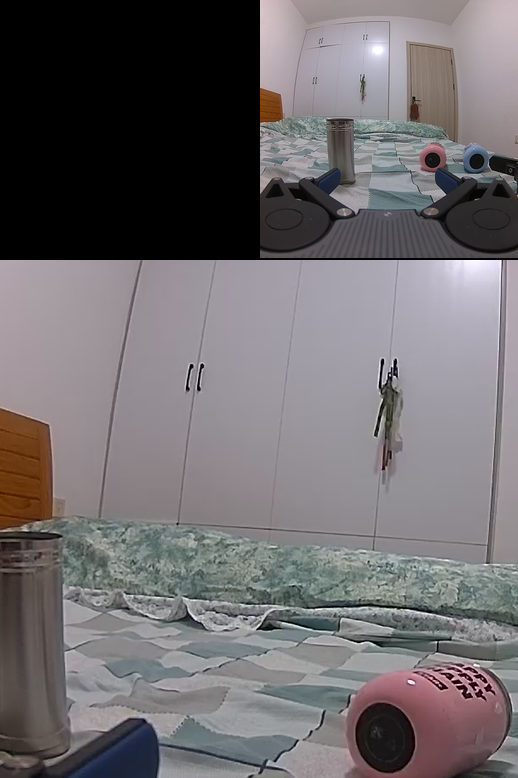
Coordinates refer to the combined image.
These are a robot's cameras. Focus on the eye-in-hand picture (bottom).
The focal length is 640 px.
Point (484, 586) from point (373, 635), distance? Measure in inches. Estimated: 9 inches.
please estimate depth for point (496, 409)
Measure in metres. Approximately 2.23 metres.
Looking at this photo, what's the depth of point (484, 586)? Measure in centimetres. 110 centimetres from the camera.
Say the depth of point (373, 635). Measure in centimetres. Point (373, 635) sits about 105 centimetres away.
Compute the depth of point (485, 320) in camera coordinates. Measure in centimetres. Maybe 227 centimetres.
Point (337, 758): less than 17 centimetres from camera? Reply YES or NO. NO
